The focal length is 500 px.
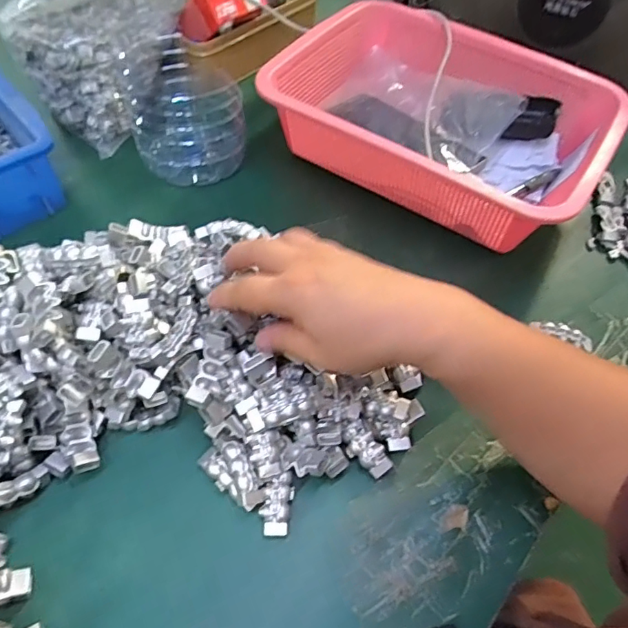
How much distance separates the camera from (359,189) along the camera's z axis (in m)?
0.489

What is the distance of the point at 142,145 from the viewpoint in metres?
0.473

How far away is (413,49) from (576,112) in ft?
0.597

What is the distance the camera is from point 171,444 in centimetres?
34.2

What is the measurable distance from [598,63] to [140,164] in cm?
76.6

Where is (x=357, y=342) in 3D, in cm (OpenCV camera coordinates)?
(2.4, 1.5, 27.2)

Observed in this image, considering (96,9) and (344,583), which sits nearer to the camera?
(344,583)

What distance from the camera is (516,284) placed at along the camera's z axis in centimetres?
46.0

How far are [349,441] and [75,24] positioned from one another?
0.464 meters

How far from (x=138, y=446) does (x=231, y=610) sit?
0.119 meters

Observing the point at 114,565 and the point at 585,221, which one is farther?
the point at 585,221

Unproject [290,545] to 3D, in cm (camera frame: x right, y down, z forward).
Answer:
(-1.5, 14.5, 31.5)

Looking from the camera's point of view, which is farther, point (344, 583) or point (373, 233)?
point (373, 233)

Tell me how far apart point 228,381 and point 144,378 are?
58 mm

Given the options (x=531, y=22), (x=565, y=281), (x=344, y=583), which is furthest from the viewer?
(x=531, y=22)

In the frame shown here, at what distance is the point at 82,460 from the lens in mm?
314

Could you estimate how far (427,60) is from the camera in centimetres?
54.5

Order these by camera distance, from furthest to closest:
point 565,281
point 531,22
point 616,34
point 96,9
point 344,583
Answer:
1. point 616,34
2. point 531,22
3. point 96,9
4. point 565,281
5. point 344,583

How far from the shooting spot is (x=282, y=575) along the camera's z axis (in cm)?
30.7

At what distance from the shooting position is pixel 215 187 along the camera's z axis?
49.2cm

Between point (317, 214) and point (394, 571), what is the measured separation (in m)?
0.309

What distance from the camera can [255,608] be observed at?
11.78 inches

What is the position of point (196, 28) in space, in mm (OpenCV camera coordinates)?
(-122, -297, 528)
